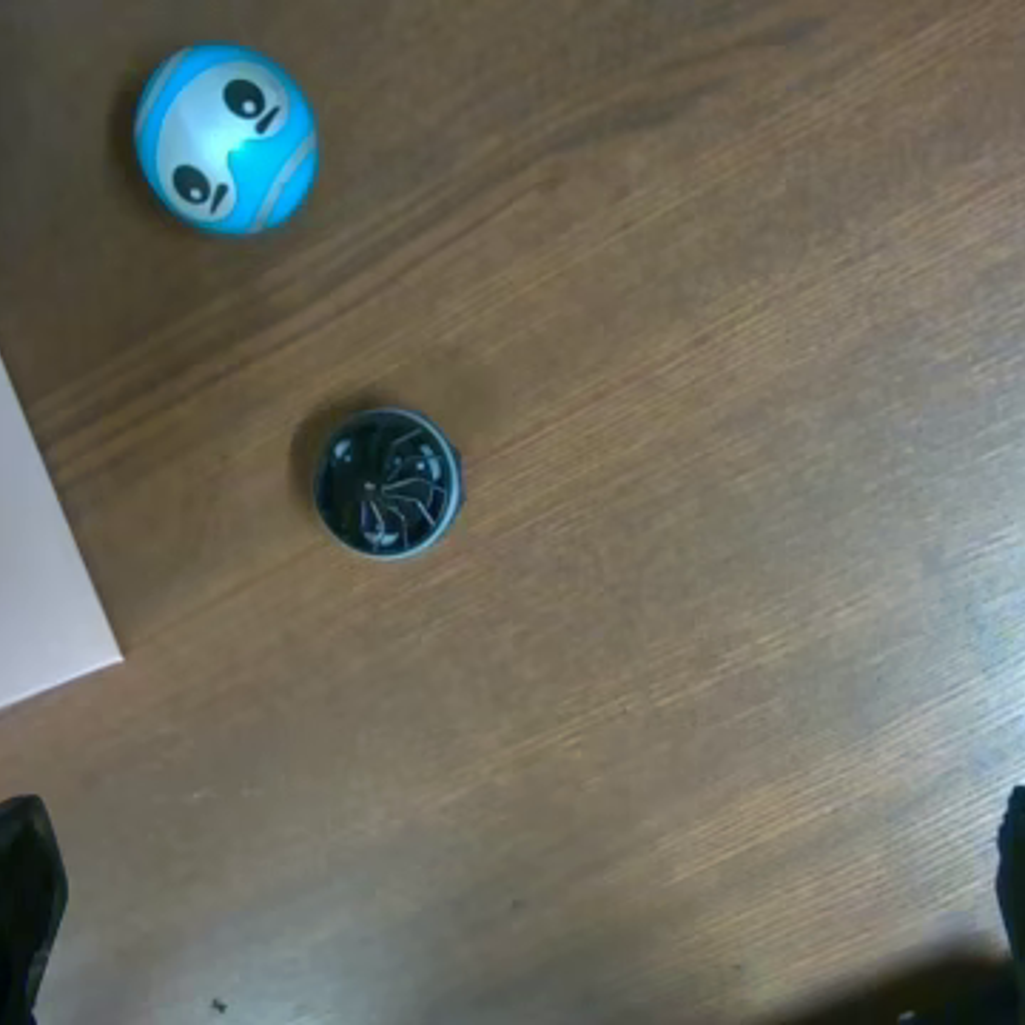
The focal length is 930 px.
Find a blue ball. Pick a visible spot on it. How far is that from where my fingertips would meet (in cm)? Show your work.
Where the fingertips would meet: pixel (502, 848), depth: about 9.5 cm
Blue ball: pixel (223, 126), depth: about 28.7 cm
Ahead = object depth - fingertip depth = 28.7 - 9.5 = 19.2 cm
Right of the fingertips: about -8.7 cm
Down from the fingertips: about -15.4 cm
Distance = sqrt(ahead^2 + right^2 + down^2) = sqrt(19.2^2 + (-8.7)^2 + (-15.4)^2) = 26.1 cm
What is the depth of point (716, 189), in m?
0.32
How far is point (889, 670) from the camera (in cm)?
32.1
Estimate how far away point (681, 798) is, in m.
0.34
